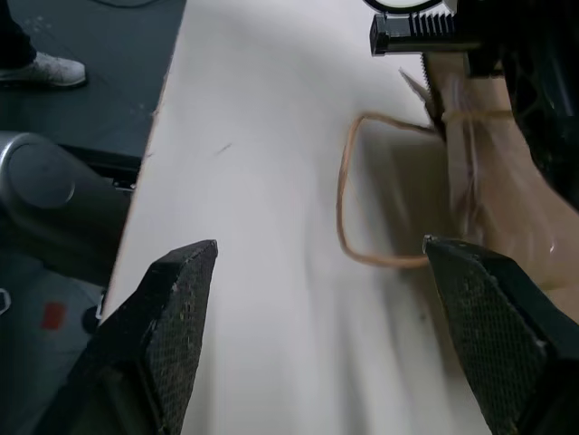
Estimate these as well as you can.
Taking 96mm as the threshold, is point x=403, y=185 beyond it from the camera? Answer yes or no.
yes
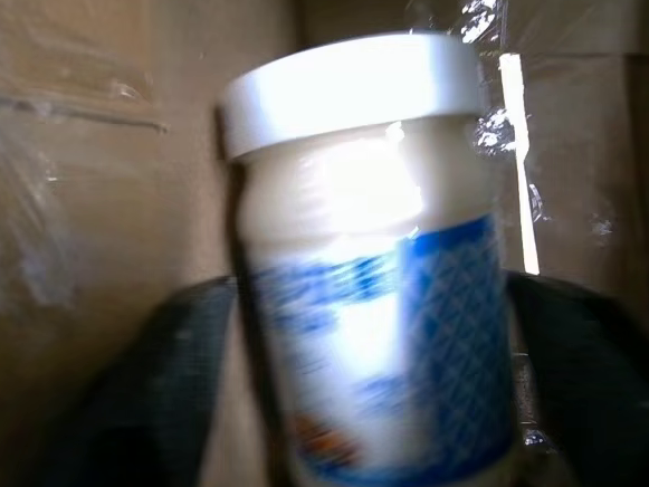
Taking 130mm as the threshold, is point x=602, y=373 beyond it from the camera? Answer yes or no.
no
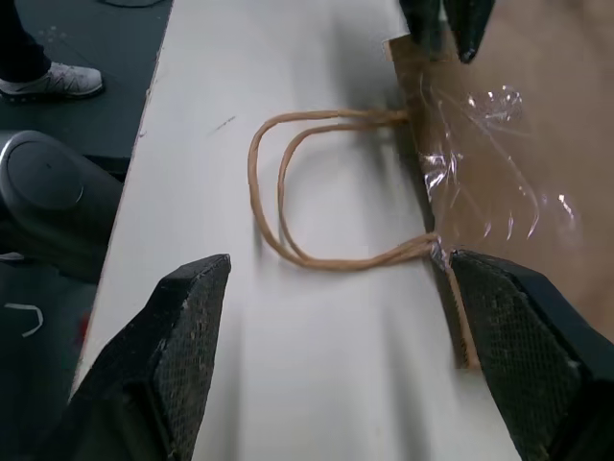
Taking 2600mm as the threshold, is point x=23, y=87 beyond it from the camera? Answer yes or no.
no
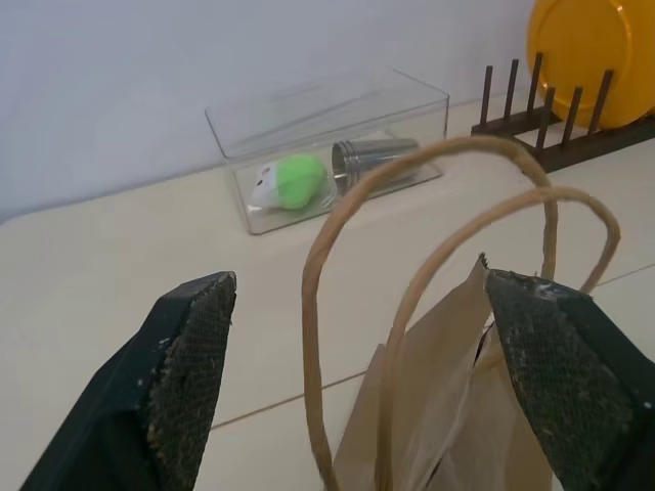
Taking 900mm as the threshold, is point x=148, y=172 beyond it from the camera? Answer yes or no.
no
